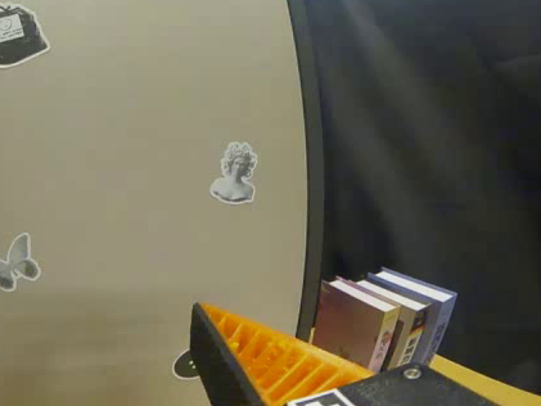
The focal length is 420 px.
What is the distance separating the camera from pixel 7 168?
0.748 ft

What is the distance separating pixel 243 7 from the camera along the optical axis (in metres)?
0.29

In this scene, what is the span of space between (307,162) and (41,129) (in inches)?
8.18

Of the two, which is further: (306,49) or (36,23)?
(306,49)

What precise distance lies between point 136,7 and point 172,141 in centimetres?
11.3

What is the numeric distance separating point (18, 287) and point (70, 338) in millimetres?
62

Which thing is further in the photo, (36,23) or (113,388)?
(113,388)

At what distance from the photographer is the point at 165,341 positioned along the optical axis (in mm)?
314

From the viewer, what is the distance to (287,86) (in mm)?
324

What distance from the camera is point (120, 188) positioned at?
27.0 centimetres

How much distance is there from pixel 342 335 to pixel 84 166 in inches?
17.44

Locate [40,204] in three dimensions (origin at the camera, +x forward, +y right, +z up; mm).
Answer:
(244, -147, -5)

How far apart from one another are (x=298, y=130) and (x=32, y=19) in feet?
0.73

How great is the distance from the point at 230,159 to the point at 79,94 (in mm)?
122

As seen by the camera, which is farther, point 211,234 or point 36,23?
point 211,234

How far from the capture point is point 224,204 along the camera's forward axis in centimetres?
31.3

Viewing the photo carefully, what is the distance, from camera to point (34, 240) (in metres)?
0.25

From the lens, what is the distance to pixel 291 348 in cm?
12.8

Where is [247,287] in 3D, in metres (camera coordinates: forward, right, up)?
(0.340, -0.015, -0.078)

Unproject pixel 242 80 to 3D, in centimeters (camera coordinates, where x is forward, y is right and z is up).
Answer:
(30.3, -1.8, 10.3)

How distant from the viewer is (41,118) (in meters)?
0.23
